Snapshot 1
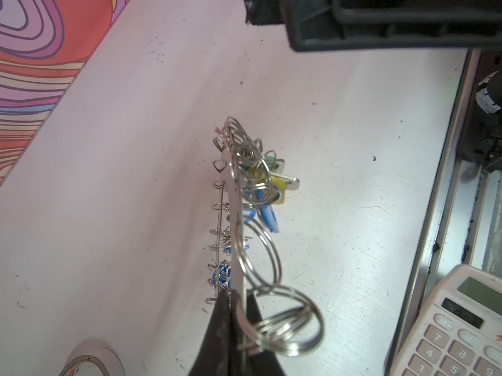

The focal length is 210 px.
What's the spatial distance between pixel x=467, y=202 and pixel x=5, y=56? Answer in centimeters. 79.5 cm.
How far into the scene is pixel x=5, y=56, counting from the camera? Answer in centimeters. 36.6 cm.
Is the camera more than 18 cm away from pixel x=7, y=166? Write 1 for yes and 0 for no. 1
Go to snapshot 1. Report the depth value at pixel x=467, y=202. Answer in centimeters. 29.1 cm.
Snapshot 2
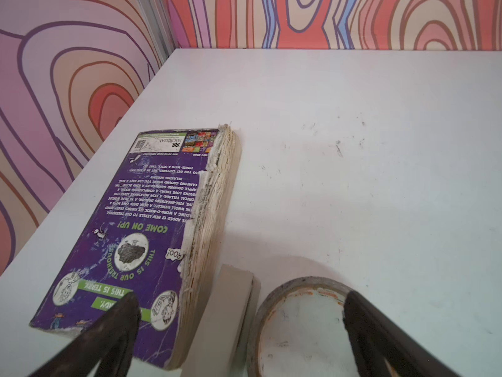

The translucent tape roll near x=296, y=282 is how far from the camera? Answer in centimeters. 15.0 cm.
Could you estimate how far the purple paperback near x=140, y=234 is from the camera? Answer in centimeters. 17.7 cm.
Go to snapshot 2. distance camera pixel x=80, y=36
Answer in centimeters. 27.7 cm.
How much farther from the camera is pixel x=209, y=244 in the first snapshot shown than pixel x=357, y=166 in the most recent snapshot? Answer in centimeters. 8.5 cm.
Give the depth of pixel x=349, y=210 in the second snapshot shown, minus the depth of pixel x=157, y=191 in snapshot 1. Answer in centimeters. -14.4 cm.
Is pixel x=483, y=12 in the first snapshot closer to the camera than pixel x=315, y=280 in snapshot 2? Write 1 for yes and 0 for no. 1
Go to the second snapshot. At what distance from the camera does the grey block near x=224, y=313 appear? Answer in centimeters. 13.0 cm.
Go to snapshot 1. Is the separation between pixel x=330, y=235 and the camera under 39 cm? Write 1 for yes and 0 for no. 1
